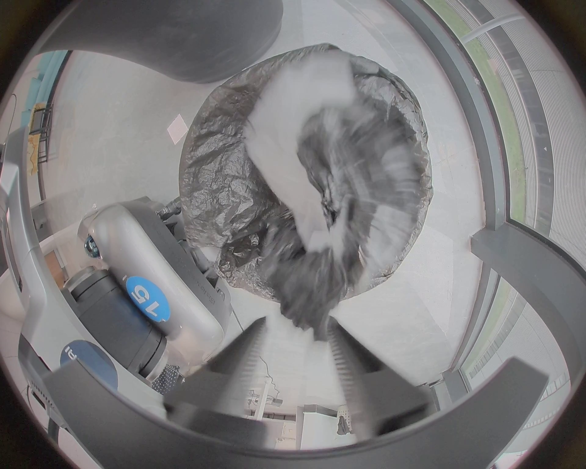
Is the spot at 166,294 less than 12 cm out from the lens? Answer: No.
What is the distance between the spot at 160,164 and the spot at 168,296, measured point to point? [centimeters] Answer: 38.1 cm.
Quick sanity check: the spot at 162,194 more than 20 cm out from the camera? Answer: Yes.
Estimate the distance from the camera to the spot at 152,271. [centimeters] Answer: 19.3 cm.
